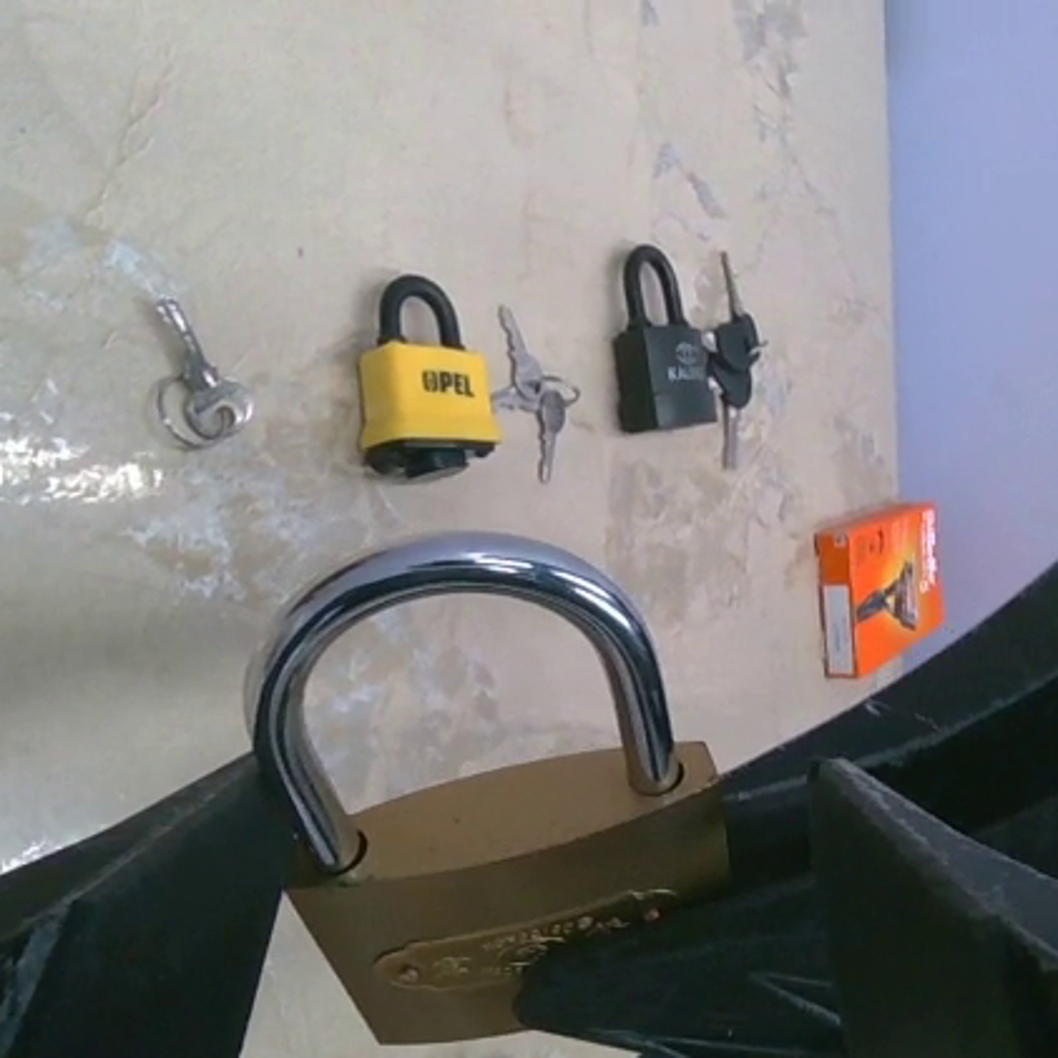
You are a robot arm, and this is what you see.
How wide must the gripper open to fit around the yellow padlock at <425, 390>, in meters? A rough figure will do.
Roughly 0.04 m.
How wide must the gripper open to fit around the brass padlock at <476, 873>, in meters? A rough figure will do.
Roughly 0.06 m.
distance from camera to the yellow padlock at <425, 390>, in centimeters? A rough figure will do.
Roughly 33 cm.
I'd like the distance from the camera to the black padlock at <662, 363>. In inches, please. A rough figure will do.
Roughly 18 in.
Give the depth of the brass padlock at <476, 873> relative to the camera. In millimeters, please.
Roughly 143 mm.
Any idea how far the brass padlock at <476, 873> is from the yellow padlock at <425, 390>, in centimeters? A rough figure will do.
Roughly 23 cm.
